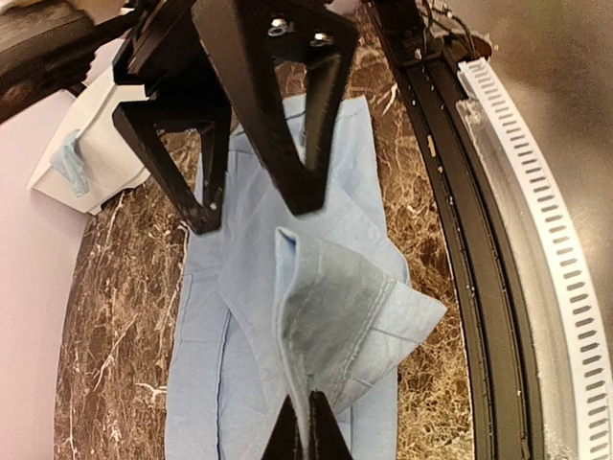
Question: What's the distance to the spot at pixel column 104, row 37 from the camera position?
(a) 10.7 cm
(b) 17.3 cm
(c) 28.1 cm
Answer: a

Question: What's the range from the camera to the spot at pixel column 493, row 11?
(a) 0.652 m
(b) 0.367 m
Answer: b

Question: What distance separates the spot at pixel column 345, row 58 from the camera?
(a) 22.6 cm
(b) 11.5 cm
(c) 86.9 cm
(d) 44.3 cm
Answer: b

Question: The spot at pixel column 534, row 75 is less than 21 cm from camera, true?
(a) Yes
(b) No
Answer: b

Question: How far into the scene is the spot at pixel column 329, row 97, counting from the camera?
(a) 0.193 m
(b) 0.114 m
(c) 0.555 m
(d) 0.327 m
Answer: b

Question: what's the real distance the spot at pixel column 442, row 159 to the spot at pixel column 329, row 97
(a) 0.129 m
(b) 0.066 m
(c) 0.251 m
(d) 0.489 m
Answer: c

